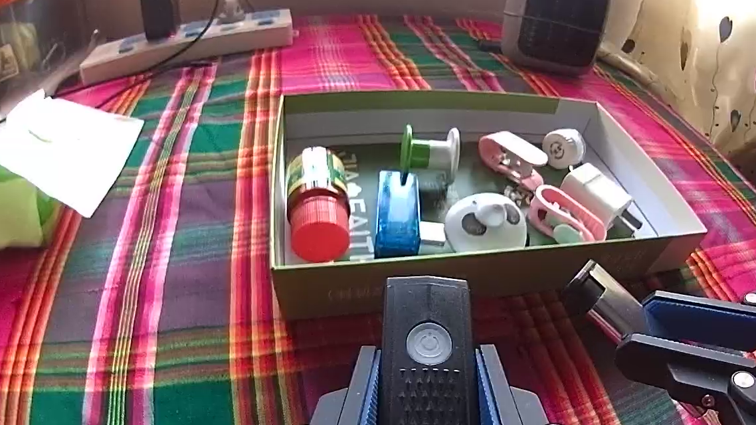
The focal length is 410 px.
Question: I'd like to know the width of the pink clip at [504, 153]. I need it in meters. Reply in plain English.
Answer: A grasp on the pink clip at [504, 153] requires a jaw opening of about 0.027 meters.

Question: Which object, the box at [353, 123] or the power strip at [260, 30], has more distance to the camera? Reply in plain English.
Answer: Measured from the camera, the farther of the box at [353, 123] and the power strip at [260, 30] is the power strip.

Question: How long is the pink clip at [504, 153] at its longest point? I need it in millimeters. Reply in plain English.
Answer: The real-world length of the pink clip at [504, 153] comes to approximately 45 millimeters.

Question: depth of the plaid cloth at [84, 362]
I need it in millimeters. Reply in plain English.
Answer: Relative to the camera, the plaid cloth at [84, 362] sits at a depth of 137 millimeters.

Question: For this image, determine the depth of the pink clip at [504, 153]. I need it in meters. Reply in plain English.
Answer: In camera coordinates, the pink clip at [504, 153] has a depth of 0.258 meters.

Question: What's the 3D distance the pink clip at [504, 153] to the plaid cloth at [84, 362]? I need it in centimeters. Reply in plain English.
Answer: The straight-line distance between the pink clip at [504, 153] and the plaid cloth at [84, 362] is 27.0 centimeters.

